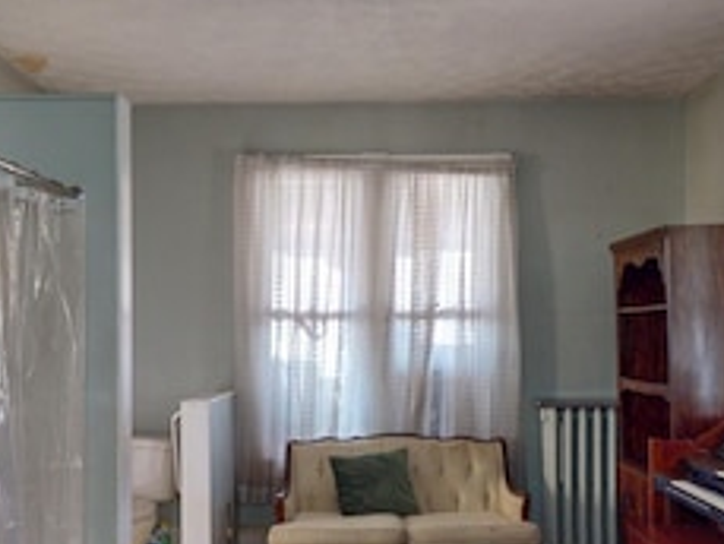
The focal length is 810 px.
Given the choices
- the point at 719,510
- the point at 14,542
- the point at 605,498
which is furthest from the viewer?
the point at 605,498

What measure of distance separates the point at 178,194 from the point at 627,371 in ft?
8.22

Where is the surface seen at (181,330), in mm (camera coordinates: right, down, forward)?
(-977, 328, 4384)

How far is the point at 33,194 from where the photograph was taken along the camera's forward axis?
2.27 metres

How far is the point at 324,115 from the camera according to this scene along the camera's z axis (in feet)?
14.4

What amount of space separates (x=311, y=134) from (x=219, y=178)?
0.55m

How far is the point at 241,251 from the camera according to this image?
425 centimetres

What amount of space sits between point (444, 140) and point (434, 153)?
0.09m

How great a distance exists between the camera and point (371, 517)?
3686 mm

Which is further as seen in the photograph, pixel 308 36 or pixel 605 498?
pixel 605 498

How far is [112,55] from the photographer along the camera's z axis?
3624mm

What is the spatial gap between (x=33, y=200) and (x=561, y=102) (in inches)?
117

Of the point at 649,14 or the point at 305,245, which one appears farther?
the point at 305,245

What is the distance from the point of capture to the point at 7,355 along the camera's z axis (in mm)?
2062

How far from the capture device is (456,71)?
12.7 ft

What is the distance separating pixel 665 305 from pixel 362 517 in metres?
1.65

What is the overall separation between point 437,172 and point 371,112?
0.49m

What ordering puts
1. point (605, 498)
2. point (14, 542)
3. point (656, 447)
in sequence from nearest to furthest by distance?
1. point (14, 542)
2. point (656, 447)
3. point (605, 498)

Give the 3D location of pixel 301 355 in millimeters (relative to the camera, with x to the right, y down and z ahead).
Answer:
(-315, 447, 4204)

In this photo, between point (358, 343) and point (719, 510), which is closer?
point (719, 510)

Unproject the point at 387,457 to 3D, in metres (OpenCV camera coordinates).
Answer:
(0.12, 0.92, 3.95)

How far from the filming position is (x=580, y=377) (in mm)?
4313

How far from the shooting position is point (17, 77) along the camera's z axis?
3.85m
